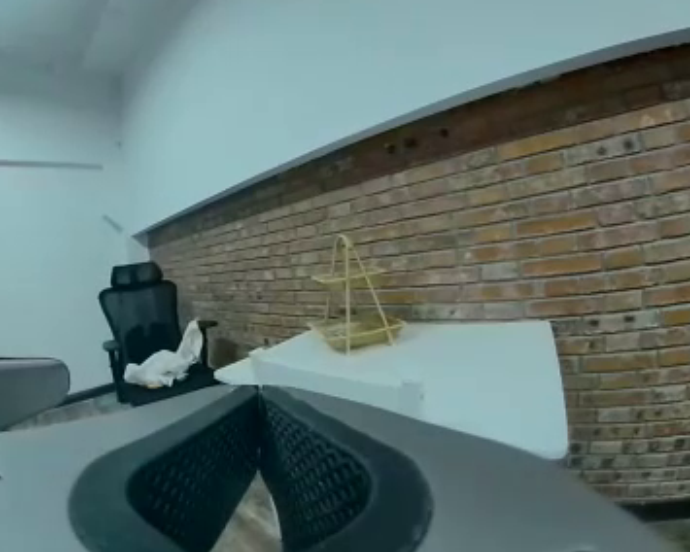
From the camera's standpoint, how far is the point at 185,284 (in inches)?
75.46

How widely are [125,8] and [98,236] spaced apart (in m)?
1.920

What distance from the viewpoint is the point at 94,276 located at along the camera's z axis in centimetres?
189.2

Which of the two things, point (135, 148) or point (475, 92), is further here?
point (135, 148)

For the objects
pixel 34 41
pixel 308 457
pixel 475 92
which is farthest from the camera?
pixel 34 41

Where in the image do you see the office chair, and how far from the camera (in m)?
(138, 308), 1.537 m

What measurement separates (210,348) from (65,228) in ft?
5.332

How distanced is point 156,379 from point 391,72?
170.8 centimetres

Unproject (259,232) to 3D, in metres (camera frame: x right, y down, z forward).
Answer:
(-0.422, -0.219, 1.422)

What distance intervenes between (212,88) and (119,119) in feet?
5.557

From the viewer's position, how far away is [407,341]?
895mm

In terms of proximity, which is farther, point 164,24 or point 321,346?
point 164,24

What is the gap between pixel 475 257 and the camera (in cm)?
93.8

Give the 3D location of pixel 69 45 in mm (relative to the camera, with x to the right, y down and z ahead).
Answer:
(-2197, -1975, 1330)

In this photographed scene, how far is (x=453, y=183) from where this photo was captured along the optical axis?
3.056 ft

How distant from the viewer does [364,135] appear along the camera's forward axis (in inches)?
37.62

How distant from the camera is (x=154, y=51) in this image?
5.143ft

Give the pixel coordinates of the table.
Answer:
(469, 366)

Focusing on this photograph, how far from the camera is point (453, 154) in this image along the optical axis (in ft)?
2.992
